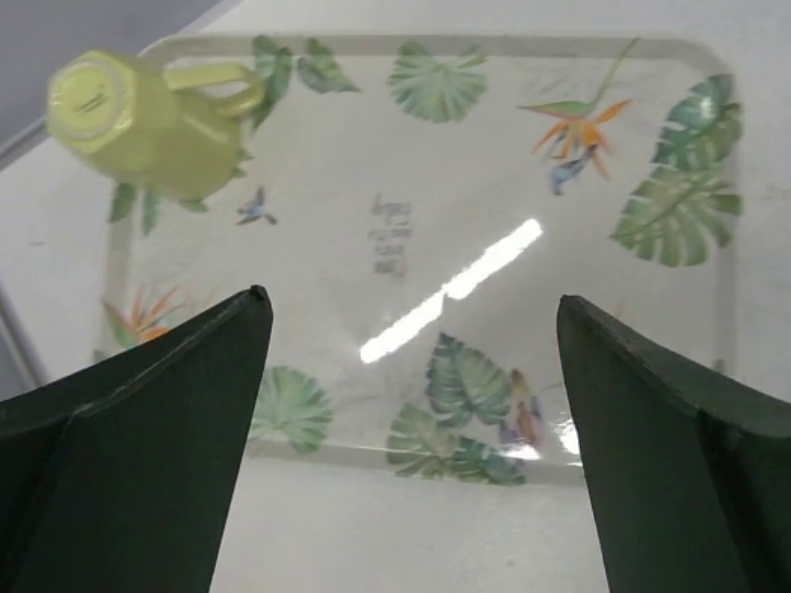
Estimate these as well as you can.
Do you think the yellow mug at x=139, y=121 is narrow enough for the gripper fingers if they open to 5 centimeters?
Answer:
no
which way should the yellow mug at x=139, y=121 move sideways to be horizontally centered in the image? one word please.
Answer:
right
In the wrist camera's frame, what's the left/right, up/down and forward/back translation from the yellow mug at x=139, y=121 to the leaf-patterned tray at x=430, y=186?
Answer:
17.0 centimeters right, 3.1 centimeters down and 8.1 centimeters forward
